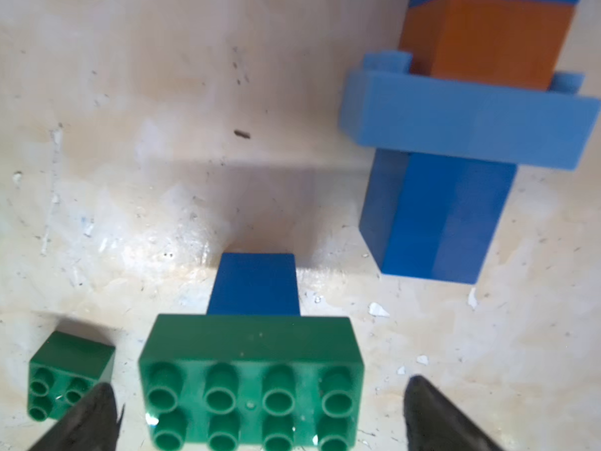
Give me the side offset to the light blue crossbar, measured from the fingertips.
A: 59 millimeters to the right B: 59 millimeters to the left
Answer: A
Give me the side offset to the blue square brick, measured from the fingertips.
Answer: 3 millimeters to the left
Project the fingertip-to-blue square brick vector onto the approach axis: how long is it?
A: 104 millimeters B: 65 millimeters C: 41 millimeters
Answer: C
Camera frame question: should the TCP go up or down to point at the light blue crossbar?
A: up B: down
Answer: A
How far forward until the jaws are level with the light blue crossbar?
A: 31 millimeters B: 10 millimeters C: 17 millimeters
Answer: A
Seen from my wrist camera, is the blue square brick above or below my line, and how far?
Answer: 6 millimeters up
